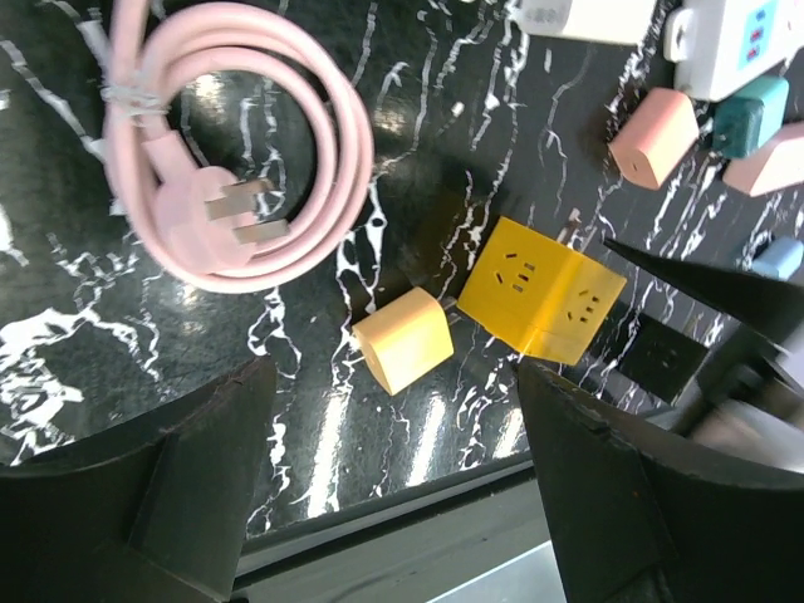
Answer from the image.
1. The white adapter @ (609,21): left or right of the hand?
Right, I think.
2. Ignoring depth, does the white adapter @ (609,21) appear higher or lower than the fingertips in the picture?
In the picture, the white adapter @ (609,21) appears higher than the fingertips.
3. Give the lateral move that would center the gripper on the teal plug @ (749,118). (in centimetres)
It's 23.8 cm right.
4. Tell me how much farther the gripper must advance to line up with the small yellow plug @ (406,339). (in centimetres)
The small yellow plug @ (406,339) is 6.5 cm ahead.
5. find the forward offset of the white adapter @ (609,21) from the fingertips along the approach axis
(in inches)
The white adapter @ (609,21) is 6.1 in ahead.
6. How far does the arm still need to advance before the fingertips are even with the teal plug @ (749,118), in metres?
Estimated 0.234 m.
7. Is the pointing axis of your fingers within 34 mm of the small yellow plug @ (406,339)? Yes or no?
No.
